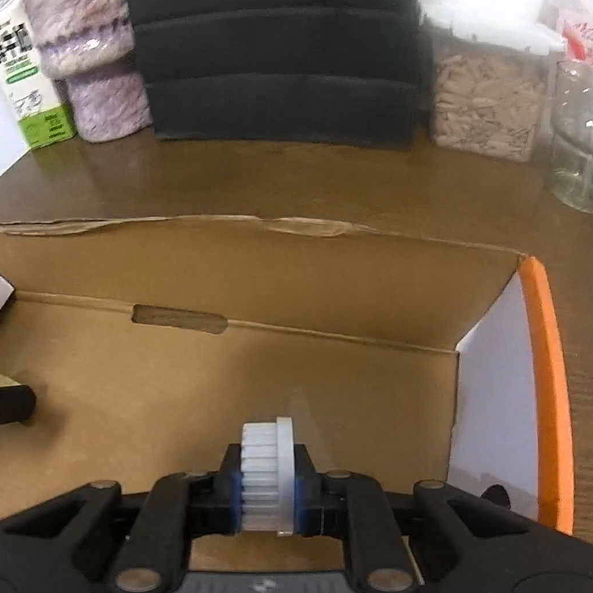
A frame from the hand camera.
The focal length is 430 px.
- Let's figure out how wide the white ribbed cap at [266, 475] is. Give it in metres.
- 0.013 m, roughly.
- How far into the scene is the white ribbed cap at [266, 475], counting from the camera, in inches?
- Close to 4.1 in.
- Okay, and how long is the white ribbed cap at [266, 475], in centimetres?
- 3.0 cm.
